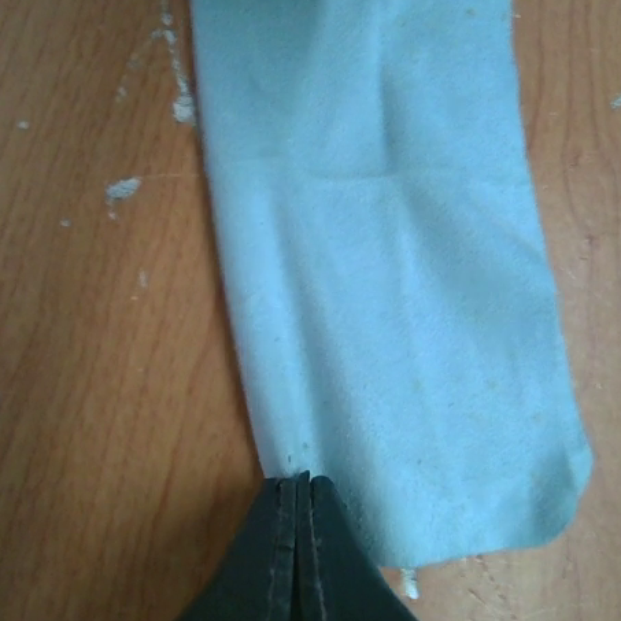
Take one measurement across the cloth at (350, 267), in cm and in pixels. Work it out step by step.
Actual size ≈ 6.6 cm
Opposite edges: (225, 289), (541, 235)
Size in the image = √((541 − 225)² + (289 − 235)²) = 321 px
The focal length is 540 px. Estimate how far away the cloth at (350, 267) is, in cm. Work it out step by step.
Depth = focal length × actual size ÷ size in the image = 540 × 6.6 ÷ 321 = 11.1 cm
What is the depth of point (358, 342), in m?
0.102
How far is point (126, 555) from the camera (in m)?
0.095
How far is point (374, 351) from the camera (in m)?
0.102
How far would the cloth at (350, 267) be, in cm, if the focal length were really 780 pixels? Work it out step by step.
Depth = focal length × actual size ÷ size in the image = 780 × 6.6 ÷ 321 = 16.0 cm
